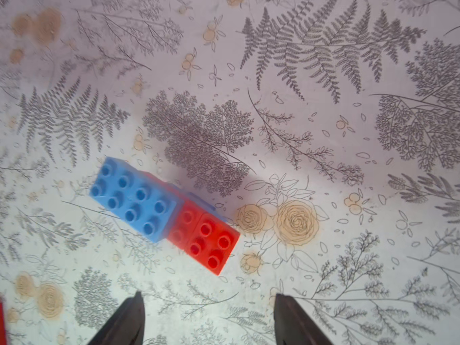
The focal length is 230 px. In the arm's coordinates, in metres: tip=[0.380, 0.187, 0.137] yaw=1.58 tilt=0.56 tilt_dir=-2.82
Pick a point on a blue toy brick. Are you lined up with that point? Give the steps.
Blue toy brick: at (164, 211)
Where the gripper would land: (238, 249)
Error right in the image ≈ -0.044 m
Error up in the image ≈ 0.037 m
Image right, in the arm's axes = (cos(yaw), sin(yaw)) = (cos(1.58), sin(1.58)) = (-0.009, 1.000)
Image up, in the arm's axes = (-sin(yaw), cos(yaw)) = (-1.000, -0.009)
Move = error right × image right + error up × image up = -0.044 × (-0.009, 1.000) + 0.037 × (-1.000, -0.009) = (-0.037, -0.044) m
Goal = tip + move = (0.380, 0.187) + (-0.037, -0.044) = (0.343, 0.143) m
Distance to move = √((-0.037)² + (-0.044)²) = 0.057 m
Lined up (within 0.02 m)? 0.057 ≥ 0.02, so no
